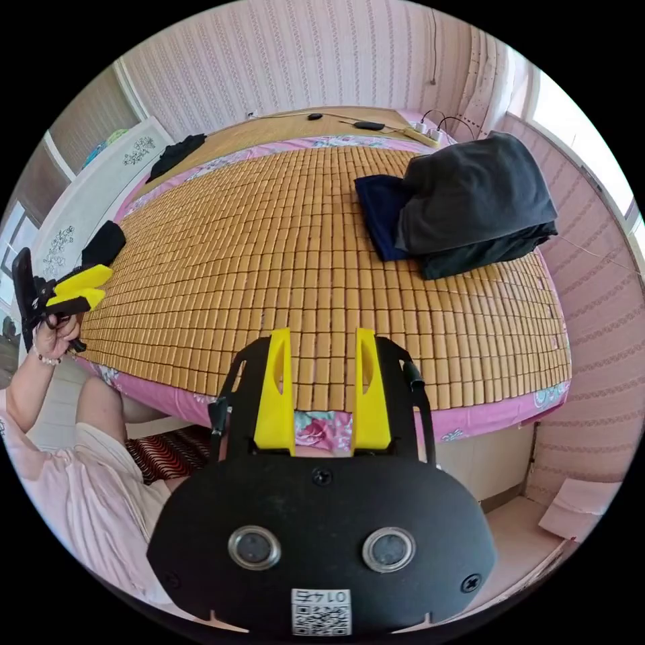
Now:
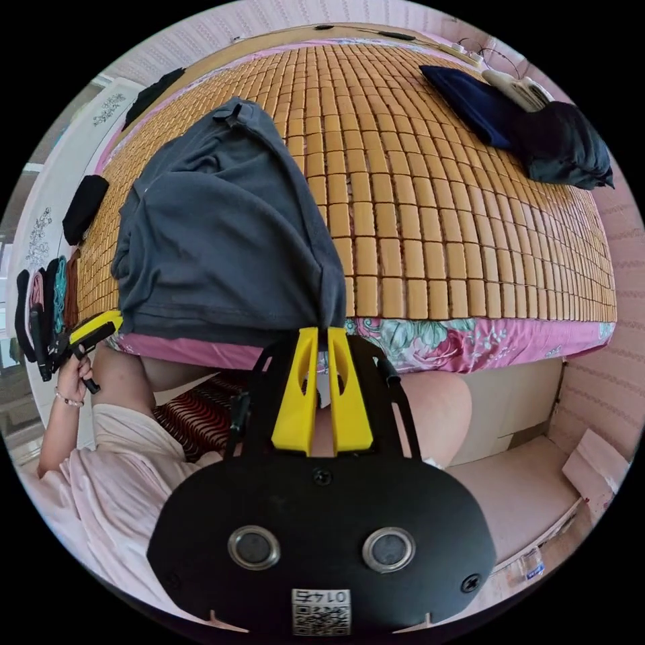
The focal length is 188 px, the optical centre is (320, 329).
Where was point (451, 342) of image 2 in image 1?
[315, 427]
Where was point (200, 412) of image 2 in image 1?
[162, 452]
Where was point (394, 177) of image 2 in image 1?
[288, 311]
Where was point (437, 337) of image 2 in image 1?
[303, 422]
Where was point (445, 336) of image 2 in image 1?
[310, 422]
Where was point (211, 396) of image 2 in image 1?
[173, 443]
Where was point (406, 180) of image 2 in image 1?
[295, 313]
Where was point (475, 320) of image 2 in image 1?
[333, 412]
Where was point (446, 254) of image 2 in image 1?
[313, 367]
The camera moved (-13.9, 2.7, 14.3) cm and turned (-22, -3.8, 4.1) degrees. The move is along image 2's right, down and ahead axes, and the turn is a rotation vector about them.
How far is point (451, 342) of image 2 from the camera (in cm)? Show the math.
Match in image 1: (315, 427)
Lens distortion: too large to triangulate
Depth ~ 19.8 cm
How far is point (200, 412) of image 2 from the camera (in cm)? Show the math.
Match in image 1: (162, 452)
Lens distortion: too large to triangulate
Depth ~ 41.7 cm
